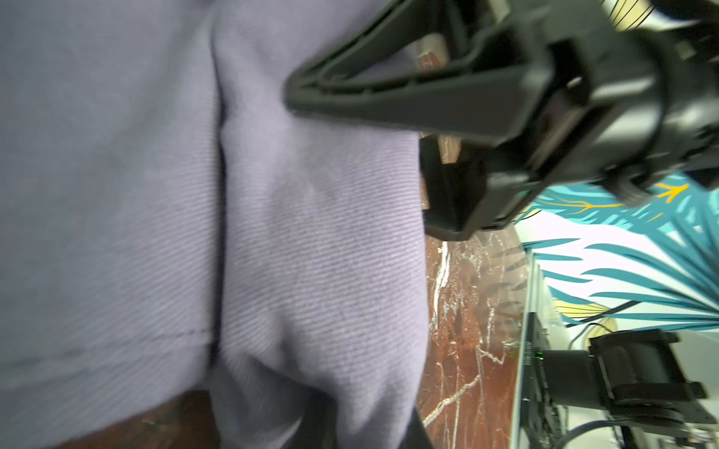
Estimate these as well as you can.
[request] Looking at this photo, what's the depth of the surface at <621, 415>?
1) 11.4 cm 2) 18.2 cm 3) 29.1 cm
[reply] 3
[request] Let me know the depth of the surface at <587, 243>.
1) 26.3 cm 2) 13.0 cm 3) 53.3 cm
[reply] 3
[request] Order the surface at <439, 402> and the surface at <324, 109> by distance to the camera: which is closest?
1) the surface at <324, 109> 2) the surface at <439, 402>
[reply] 1
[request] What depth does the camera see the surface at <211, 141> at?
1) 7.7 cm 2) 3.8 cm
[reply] 1
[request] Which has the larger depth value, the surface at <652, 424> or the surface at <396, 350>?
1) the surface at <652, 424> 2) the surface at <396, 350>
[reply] 1
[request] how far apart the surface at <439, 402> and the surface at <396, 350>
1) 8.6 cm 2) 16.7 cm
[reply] 2
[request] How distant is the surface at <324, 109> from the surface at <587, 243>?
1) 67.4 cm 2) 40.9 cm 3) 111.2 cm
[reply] 1
